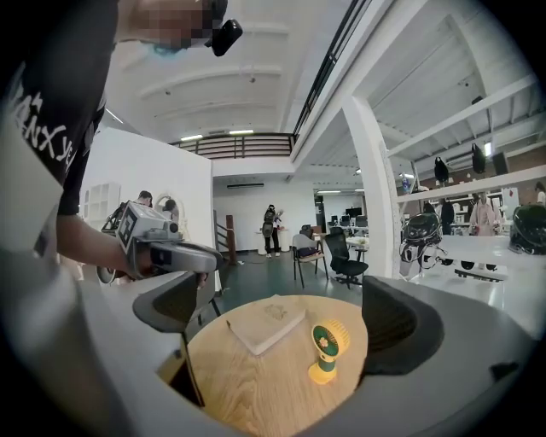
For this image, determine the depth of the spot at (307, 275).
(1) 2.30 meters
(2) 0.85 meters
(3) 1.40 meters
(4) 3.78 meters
1
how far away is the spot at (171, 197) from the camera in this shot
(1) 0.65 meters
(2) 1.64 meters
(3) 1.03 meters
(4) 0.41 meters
2
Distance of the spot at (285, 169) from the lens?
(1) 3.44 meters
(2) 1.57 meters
1
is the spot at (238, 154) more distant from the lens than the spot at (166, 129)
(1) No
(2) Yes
1
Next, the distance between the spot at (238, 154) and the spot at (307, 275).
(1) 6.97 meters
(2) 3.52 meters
2
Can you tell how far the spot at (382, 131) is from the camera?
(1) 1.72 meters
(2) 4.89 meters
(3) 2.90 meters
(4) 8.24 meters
1
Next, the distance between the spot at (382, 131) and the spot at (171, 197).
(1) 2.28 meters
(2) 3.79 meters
2
